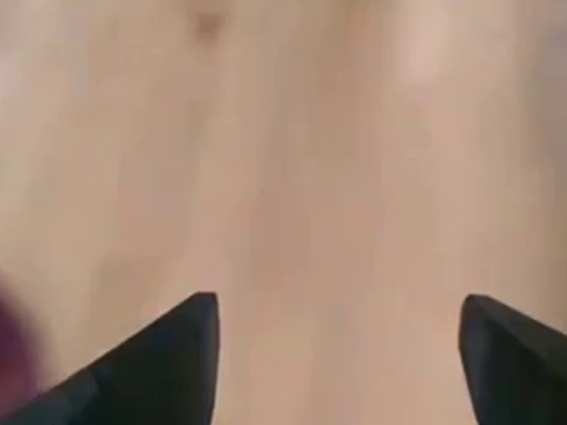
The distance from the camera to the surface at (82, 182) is 16.3 inches.
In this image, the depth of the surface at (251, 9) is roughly 19.8 inches.
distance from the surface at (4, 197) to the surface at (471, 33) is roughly 14.8 inches
